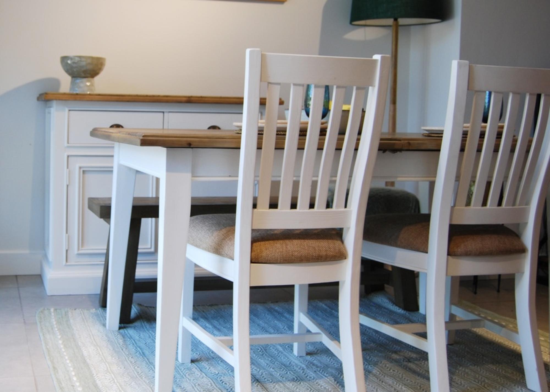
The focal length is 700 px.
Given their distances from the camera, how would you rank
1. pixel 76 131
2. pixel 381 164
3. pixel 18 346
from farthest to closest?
pixel 76 131
pixel 18 346
pixel 381 164

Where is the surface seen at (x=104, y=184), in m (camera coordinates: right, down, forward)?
(-0.74, -0.05, 3.04)

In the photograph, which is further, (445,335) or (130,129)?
(130,129)

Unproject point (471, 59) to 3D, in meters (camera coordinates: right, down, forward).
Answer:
(0.94, -0.66, 3.36)

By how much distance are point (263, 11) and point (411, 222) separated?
1889 millimetres

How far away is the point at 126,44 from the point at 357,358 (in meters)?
2.18

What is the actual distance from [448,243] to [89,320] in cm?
140

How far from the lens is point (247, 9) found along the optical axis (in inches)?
139

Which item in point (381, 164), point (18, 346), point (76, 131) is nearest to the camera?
point (381, 164)

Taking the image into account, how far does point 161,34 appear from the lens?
11.2 feet

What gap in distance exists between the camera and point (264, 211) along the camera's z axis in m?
1.64

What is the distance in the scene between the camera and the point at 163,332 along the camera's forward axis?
1776mm

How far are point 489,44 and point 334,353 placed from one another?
81.0 inches

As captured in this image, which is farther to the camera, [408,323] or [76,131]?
[76,131]

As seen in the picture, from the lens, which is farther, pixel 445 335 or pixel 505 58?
pixel 505 58

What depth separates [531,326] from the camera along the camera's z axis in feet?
6.35

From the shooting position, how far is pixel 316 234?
1.79m

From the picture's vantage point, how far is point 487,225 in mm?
2033

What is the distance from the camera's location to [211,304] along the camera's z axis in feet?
9.52

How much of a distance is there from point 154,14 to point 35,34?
0.56 metres

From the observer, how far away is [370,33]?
3723mm

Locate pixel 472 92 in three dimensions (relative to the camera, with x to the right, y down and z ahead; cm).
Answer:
(95, -50, 337)

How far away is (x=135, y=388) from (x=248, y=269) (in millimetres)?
562
